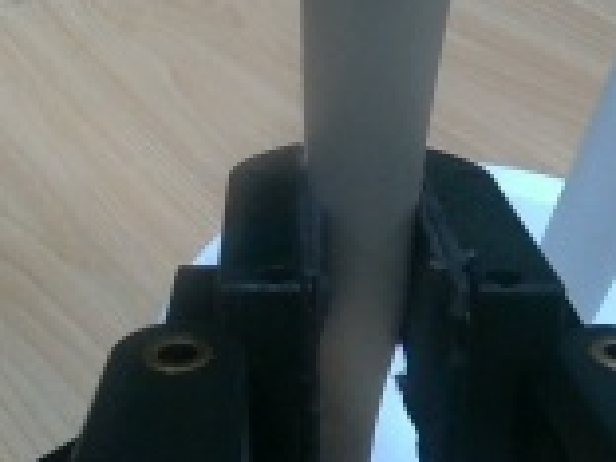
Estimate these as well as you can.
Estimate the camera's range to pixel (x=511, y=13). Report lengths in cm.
Approximately 44 cm
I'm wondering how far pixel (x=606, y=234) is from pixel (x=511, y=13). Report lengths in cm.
Approximately 27 cm
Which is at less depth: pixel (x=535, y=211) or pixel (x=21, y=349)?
Pixel (x=21, y=349)
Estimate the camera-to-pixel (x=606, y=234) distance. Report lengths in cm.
Approximately 20 cm
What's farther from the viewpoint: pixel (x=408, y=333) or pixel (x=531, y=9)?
Pixel (x=531, y=9)
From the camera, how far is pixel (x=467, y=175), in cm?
Approximately 10 cm
